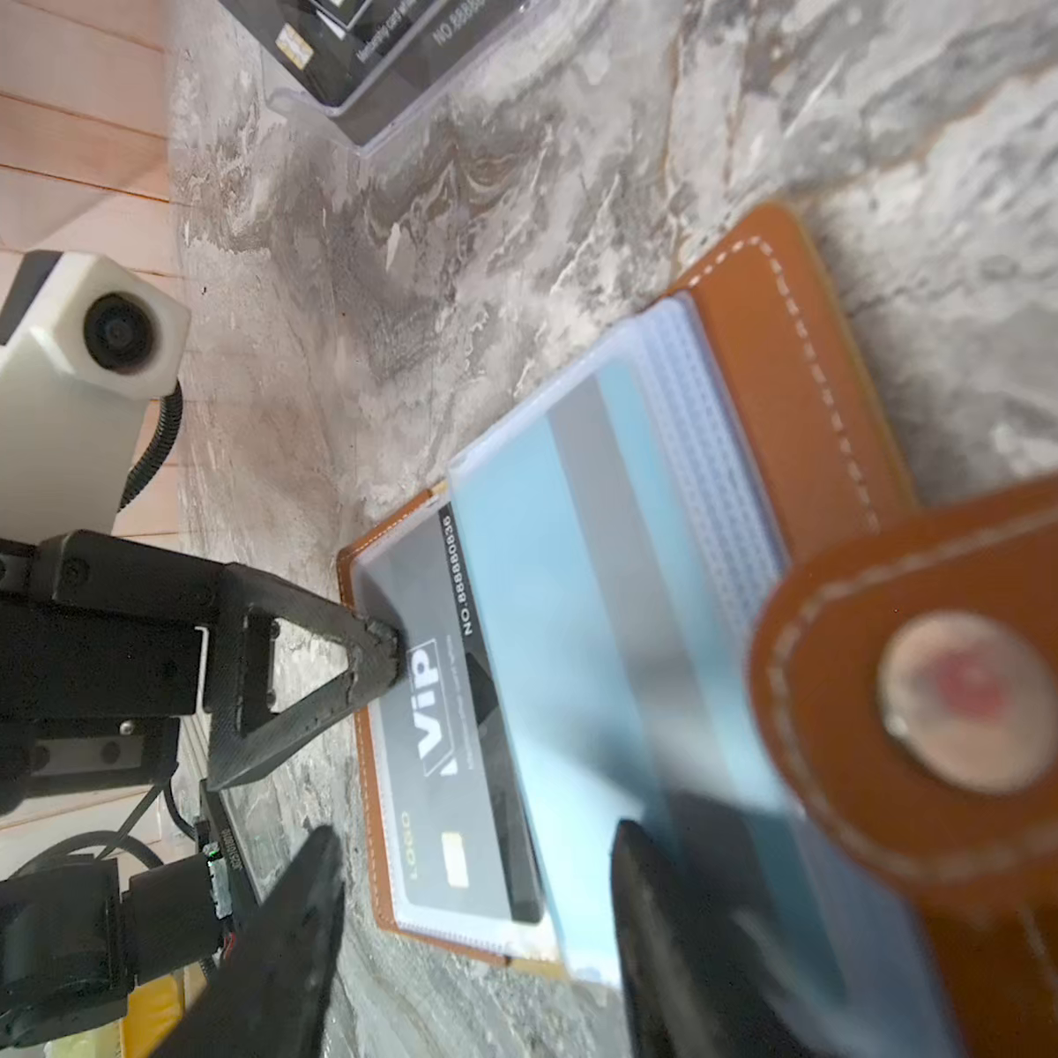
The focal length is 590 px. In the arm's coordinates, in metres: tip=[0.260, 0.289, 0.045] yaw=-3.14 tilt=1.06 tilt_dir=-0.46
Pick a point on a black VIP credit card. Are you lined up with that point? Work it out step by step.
Black VIP credit card: pixel (458, 843)
Where the gripper would land if lowered vertically: (571, 813)
Error right in the picture ≈ -0.038 m
Error up in the picture ≈ -0.024 m
Picture right, in the arm's axes = (cos(yaw), sin(yaw)) = (cos(-3.14), sin(-3.14)) = (-1.000, -0.002)
Picture up, in the arm's axes = (-sin(yaw), cos(yaw)) = (0.002, -1.000)
Move = error right × picture right + error up × picture up = -0.038 × (-1.000, -0.002) + (-0.024) × (0.002, -1.000) = (0.038, 0.024) m
Goal = tip + move = (0.260, 0.289) + (0.038, 0.024) = (0.298, 0.313) m
Distance to move = √(0.038² + 0.024²) = 0.045 m
Lined up (within 0.02 m)? 0.045 ≥ 0.02, so no
